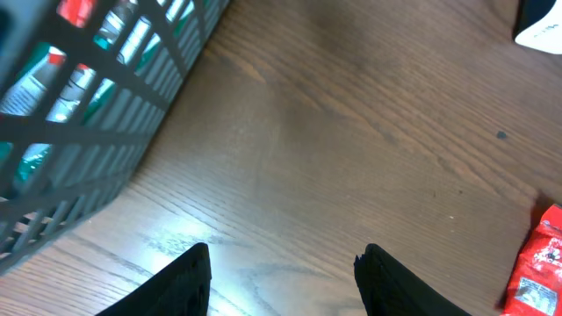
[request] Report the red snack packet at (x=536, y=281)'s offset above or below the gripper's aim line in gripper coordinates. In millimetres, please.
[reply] Down: 232 mm
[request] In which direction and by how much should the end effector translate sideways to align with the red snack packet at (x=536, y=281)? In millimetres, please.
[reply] Right: 328 mm
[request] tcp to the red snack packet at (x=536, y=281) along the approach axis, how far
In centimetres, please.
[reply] 18.9 cm
